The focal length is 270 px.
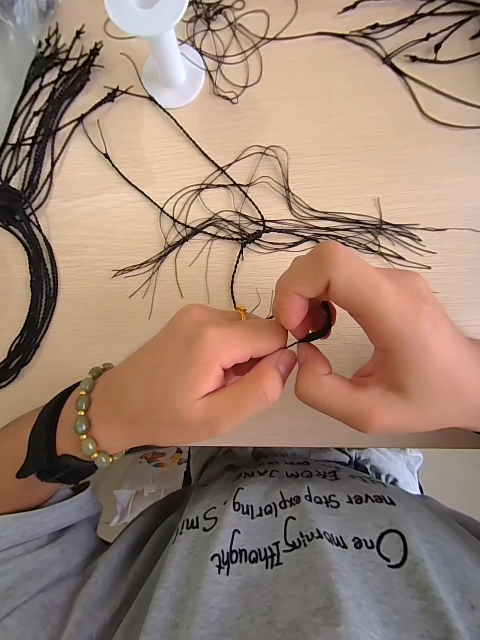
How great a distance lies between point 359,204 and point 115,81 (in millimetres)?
249

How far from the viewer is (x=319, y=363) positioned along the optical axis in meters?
0.140

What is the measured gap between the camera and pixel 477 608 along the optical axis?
168mm

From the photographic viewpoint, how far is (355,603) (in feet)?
0.534

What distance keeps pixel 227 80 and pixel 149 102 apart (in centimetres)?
7.4

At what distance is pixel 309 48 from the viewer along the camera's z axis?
22.8 cm

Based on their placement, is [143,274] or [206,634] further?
[143,274]

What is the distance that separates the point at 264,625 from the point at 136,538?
148mm

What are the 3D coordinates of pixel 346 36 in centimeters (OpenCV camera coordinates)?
(9.0, -24.3, 22.6)

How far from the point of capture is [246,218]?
238 mm

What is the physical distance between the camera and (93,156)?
24.0 cm

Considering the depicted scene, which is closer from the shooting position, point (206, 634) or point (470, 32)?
point (206, 634)

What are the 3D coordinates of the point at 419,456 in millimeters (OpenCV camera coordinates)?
(261, 196, 418)

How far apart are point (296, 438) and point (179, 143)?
0.289 m

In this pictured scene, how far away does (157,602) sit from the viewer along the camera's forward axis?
0.176 meters

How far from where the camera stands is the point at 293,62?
0.230m

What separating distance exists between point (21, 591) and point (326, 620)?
188mm

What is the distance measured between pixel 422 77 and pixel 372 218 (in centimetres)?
12.4

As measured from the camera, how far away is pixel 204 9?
228 millimetres

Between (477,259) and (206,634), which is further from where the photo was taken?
(477,259)

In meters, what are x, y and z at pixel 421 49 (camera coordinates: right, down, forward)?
(0.149, -0.226, 0.224)
